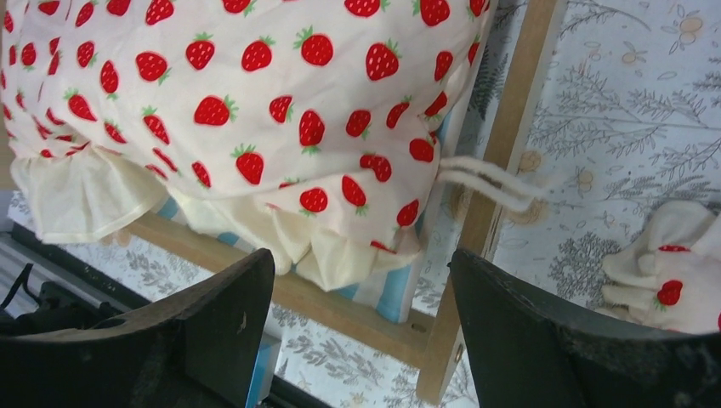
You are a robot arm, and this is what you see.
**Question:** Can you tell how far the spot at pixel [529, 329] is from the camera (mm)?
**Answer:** 79 mm

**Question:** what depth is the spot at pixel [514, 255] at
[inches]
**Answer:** 12.1 in

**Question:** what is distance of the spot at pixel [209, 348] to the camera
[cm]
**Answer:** 8.8 cm

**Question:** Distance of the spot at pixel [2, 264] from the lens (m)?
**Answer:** 0.615 m

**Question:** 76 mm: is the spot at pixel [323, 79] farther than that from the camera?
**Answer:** yes

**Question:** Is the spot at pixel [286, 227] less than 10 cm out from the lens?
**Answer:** no

